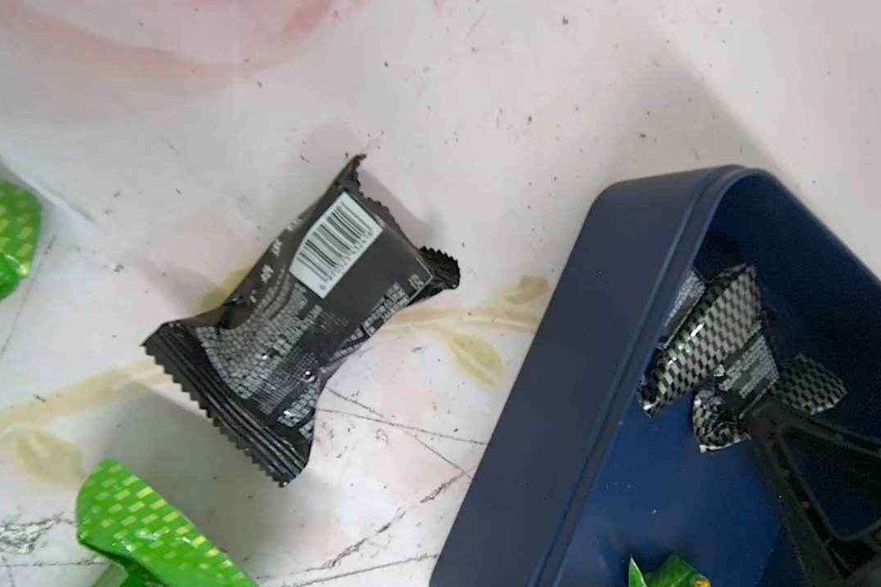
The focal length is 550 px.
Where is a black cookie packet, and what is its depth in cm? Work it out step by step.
Pixel: (251, 356)
Opposite edges: (210, 417), (405, 235)
Apparent size = sqrt((405 - 210)^2 + (417 - 235)^2) = 267 px
Actual size ≈ 7.2 cm
Depth = focal length * actual size / apparent size = 550 * 7.2 / 267 = 14.8 cm
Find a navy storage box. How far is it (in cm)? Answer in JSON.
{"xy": [539, 554], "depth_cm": 16.3}
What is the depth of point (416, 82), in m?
0.178
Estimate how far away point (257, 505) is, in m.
0.176
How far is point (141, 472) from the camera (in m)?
0.160
